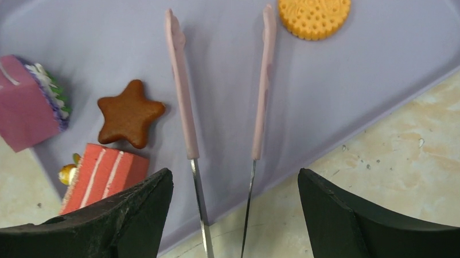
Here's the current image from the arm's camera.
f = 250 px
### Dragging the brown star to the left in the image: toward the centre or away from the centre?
away from the centre

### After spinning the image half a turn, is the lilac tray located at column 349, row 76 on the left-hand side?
yes

